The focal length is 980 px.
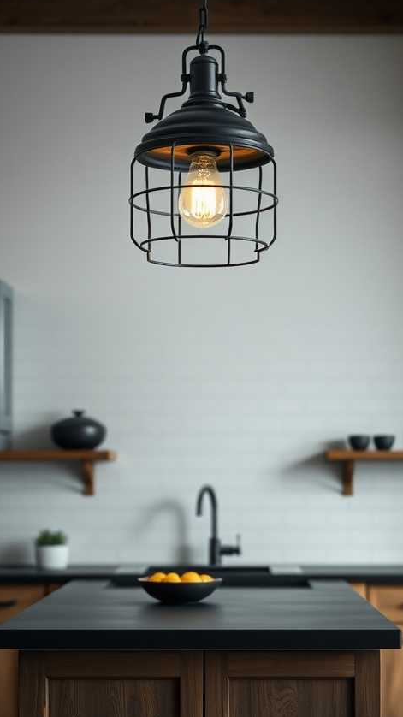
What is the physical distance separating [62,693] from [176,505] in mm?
2224

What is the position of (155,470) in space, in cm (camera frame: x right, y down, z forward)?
(-22, 54, 476)

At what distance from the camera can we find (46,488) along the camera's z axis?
4761mm

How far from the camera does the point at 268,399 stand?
478 centimetres

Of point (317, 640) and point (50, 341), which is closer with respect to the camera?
point (317, 640)

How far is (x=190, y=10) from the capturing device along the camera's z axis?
484 centimetres

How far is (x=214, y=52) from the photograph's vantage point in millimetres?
4869

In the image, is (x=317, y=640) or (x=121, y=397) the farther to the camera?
(x=121, y=397)

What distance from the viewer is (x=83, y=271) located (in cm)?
483

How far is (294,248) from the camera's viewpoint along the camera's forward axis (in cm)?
483

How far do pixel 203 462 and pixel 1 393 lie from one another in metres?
1.02

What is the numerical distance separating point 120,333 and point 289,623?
2.45 m

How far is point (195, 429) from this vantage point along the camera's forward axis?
4.77 metres

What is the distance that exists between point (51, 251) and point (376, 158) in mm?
1666

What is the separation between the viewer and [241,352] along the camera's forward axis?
480 cm

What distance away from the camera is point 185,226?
4846mm

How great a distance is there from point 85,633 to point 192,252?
8.78 feet

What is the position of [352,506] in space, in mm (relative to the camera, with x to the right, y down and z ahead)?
(732, 714, 4732)

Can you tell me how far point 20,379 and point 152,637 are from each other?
99.5 inches

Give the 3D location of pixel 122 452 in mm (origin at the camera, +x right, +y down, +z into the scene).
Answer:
(-383, 456, 4768)
